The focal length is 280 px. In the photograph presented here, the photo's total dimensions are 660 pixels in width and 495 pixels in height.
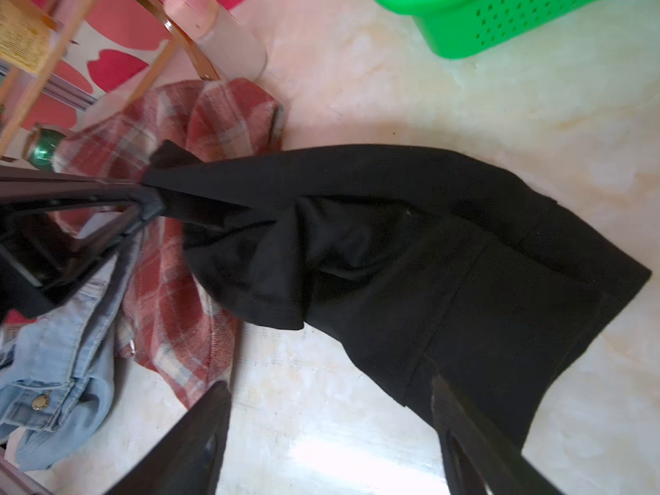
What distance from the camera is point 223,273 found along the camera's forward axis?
259mm

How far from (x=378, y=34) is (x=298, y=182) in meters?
0.213

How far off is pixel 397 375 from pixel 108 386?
1.316 ft

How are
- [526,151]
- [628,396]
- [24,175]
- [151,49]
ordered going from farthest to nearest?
[151,49] → [526,151] → [628,396] → [24,175]

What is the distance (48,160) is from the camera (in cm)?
37.7

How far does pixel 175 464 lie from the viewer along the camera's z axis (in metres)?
0.064

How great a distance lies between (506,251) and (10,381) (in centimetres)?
55.1

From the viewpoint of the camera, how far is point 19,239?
12.9 centimetres

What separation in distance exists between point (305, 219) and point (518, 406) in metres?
0.180

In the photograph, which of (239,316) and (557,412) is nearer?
(557,412)

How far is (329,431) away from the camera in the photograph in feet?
0.799

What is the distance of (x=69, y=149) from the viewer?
37.5 cm

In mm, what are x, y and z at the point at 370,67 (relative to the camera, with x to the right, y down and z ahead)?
(44, -183, 297)

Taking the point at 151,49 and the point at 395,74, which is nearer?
the point at 395,74

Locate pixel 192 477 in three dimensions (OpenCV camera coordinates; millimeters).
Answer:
(-37, 58, 75)

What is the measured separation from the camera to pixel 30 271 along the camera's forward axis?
129 mm

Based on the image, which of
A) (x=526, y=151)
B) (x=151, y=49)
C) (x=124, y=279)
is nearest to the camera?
(x=526, y=151)

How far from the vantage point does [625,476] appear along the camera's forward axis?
0.530ft

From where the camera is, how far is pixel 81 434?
38.6cm

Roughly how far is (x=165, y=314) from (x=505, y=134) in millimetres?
344

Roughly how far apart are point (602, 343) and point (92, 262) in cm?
30.3

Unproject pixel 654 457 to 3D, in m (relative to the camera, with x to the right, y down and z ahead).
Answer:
(0.179, 0.108, 0.158)

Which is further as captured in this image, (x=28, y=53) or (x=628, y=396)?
(x=28, y=53)
